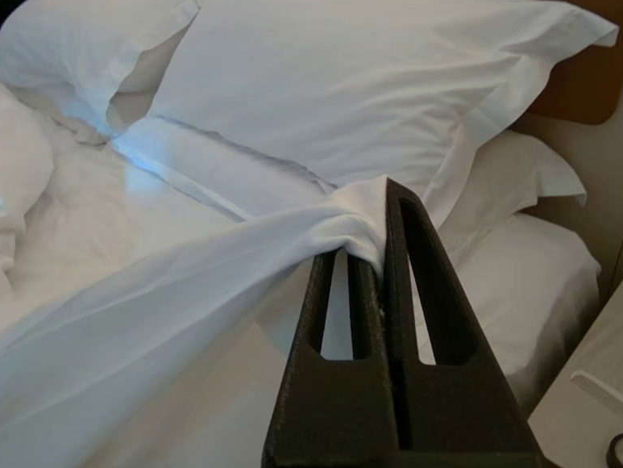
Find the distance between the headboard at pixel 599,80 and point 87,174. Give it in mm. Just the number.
979
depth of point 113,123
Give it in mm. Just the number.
1173
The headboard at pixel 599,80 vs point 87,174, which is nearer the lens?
headboard at pixel 599,80
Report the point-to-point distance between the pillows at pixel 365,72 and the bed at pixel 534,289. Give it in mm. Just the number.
391
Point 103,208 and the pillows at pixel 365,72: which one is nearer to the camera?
pillows at pixel 365,72
